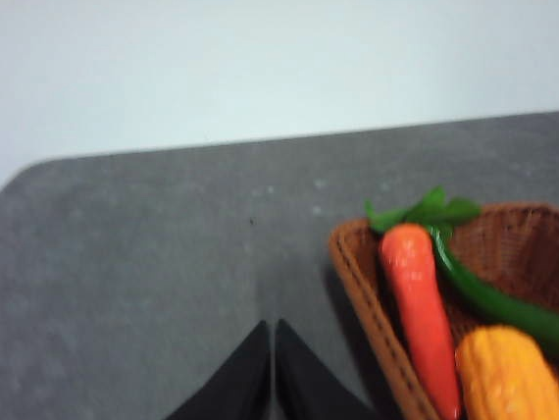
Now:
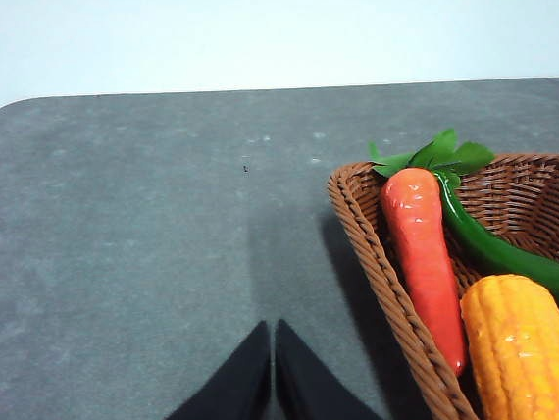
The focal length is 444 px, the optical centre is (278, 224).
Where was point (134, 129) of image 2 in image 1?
[146, 185]
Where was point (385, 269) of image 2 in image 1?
[382, 328]
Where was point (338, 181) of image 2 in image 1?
[337, 240]
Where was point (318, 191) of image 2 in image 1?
[320, 242]
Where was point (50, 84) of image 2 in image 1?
[66, 146]
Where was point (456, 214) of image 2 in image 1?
[449, 266]
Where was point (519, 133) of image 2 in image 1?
[512, 173]
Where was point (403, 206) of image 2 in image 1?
[398, 263]
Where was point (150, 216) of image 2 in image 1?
[164, 274]
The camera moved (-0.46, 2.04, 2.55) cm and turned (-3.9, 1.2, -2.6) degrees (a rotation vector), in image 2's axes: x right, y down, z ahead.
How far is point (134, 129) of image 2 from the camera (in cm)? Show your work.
Same point in image 1: (146, 185)
Lens distortion: small
With the camera's turn undone = (146, 185) rotated by (3.9, -1.2, 2.6) degrees = (137, 148)
Disparity in y = 148 - 129 = 19 px
Pixels from centre = 148 - 224 = -76 px
Depth = (focal length * move down - pixels from centre * move ahead) / disparity = (444 * 2.04 - (-76) * 2.55) / 19 = (905.76 - (-193.8)) / 19 = 1099.56 / 19 = 57.9 cm
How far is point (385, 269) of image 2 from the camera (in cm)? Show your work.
Same point in image 1: (382, 328)
Lens distortion: small
With the camera's turn undone = (382, 328) rotated by (3.9, -1.2, 2.6) degrees = (367, 300)
Disparity in y = 300 - 269 = 31 px
Pixels from centre = 300 - 224 = 76 px
Depth = (focal length * move down - pixels from centre * move ahead) / disparity = (444 * 2.04 - 76 * 2.55) / 31 = (905.76 - 193.8) / 31 = 711.96 / 31 = 23.0 cm
